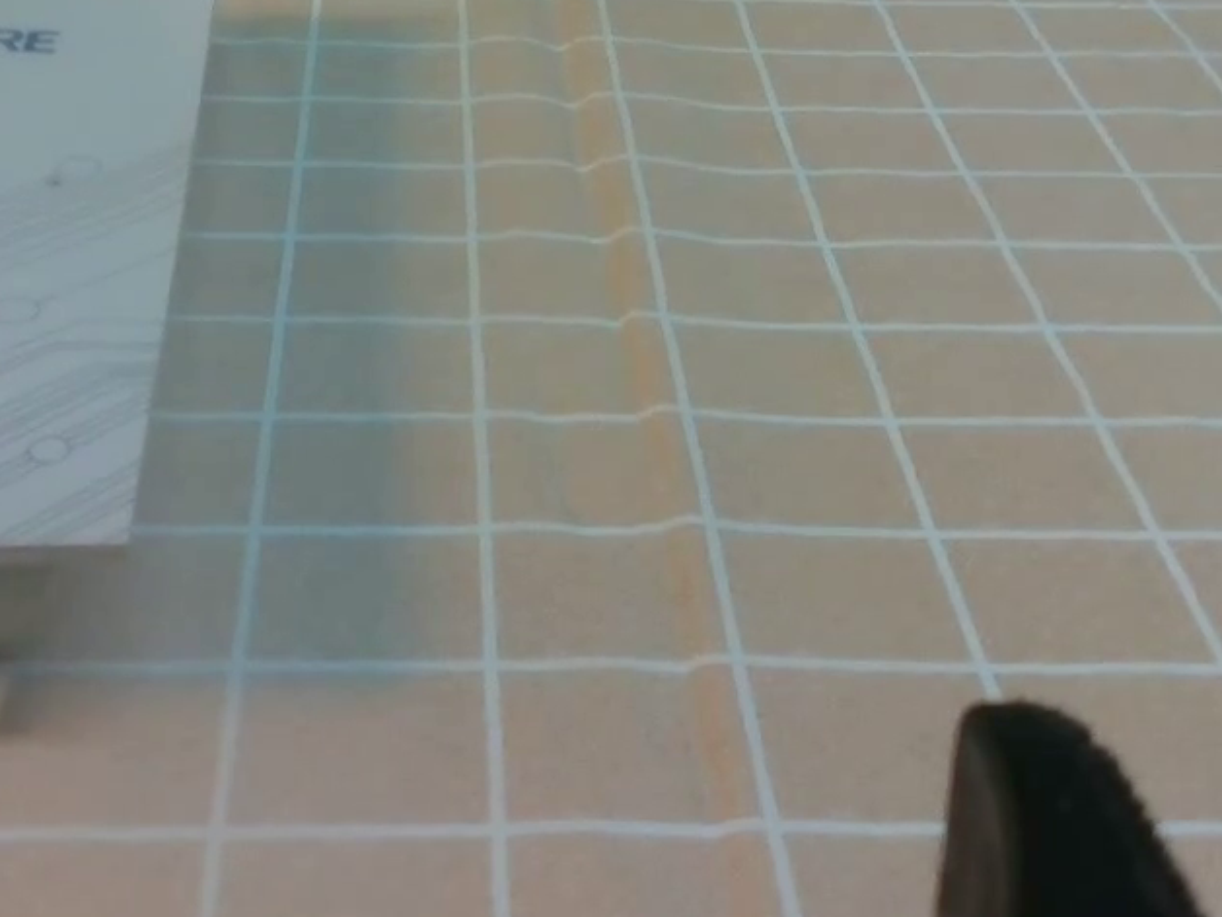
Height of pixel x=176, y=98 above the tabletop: 0.043 m
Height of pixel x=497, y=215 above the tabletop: 0.000 m
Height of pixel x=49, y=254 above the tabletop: 0.042 m
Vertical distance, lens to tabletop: 0.229 m
